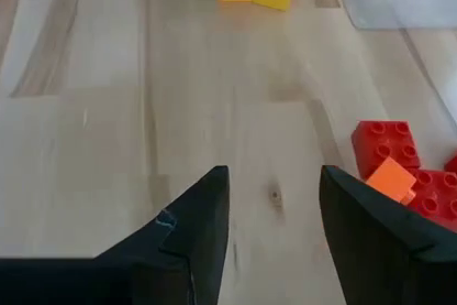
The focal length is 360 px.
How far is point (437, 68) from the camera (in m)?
0.285
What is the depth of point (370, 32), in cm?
30.1
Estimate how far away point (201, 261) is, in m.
0.064
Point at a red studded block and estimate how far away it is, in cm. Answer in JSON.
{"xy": [380, 138], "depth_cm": 21.7}
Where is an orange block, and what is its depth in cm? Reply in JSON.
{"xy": [390, 180], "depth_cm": 19.0}
